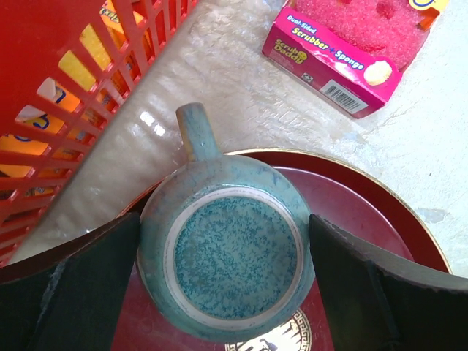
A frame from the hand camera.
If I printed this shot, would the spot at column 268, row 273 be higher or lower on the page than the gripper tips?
lower
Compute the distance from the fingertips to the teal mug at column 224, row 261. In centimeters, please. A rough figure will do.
2 cm
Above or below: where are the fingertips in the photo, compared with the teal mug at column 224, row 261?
above
